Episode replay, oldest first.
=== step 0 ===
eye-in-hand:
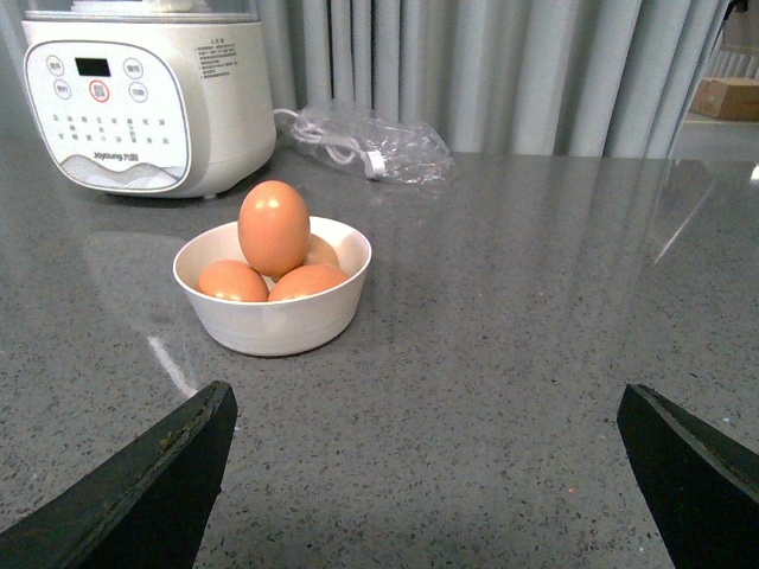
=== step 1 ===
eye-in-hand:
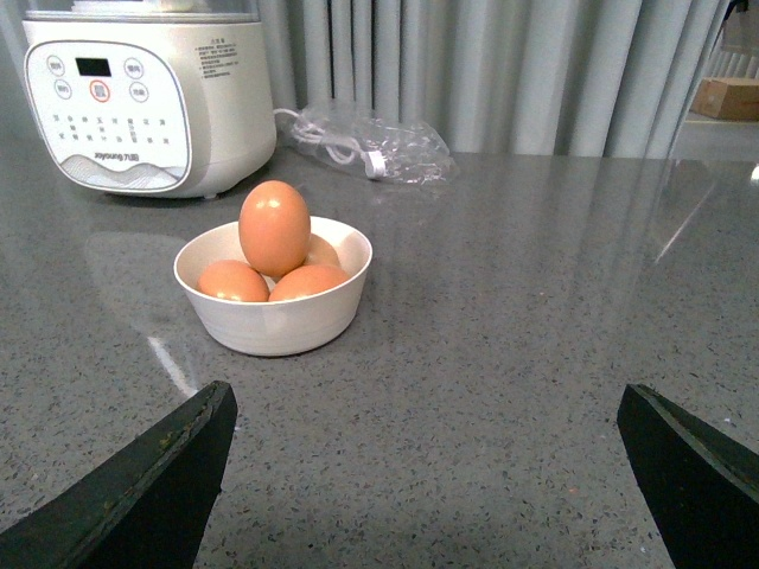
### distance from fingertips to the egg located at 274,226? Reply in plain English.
The egg located at 274,226 lies roughly 193 mm from the fingertips.

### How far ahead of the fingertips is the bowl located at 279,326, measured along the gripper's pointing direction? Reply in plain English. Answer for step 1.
For the fingertips to be even with the bowl located at 279,326, the arm must advance 134 mm.

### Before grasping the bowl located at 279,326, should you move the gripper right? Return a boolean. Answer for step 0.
False

